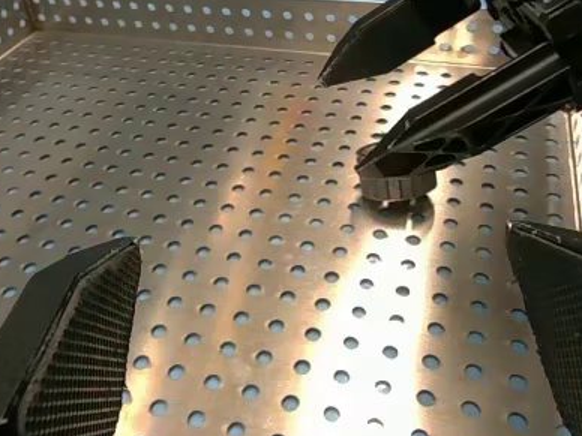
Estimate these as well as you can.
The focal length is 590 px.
Input: In this photo, does the point at column 30, row 283 lie less than 15 cm from the point the shot was taken from? Write 1 for yes and 0 for no.
Output: 1
Input: Find out if the point at column 368, row 195 is farther than 19 cm from the camera
Write 1 for yes and 0 for no.
Output: 1
Input: What's the distance to the point at column 36, row 56 from the camera position? Report lengths in centimeters. Number only.
Output: 41.9
Input: Can you tell if the point at column 452, row 195 is closer to the camera than the point at column 317, row 409? Write 1 for yes and 0 for no.
Output: 0
Input: what depth is the point at column 221, row 27 at
Report lengths in centimeters. Number only.
Output: 40.7
